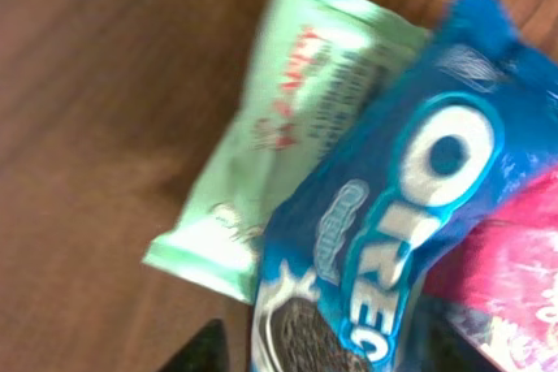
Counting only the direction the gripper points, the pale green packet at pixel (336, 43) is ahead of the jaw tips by 3 inches.
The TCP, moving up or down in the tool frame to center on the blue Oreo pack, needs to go 2 inches up.
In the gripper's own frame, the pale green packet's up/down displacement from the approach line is 2 inches up.
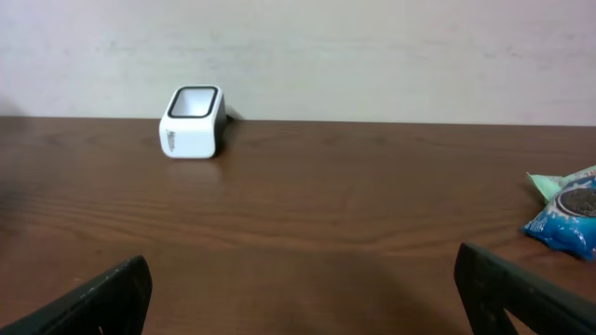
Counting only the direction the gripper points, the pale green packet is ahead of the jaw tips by 10 inches.
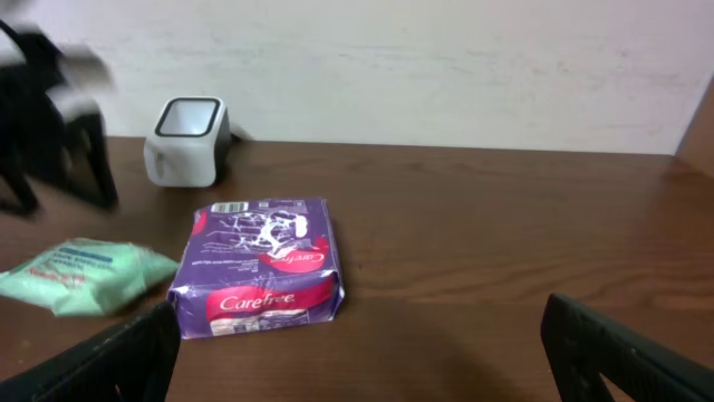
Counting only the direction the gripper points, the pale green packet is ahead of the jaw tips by 6 inches.
